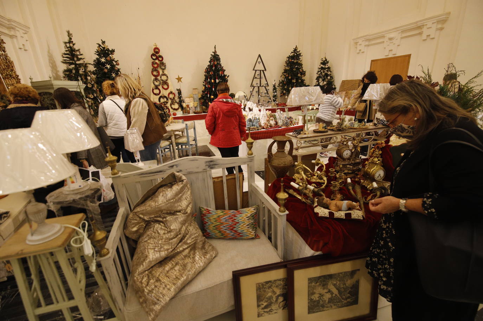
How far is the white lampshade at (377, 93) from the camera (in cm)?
305.7
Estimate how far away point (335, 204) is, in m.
1.642
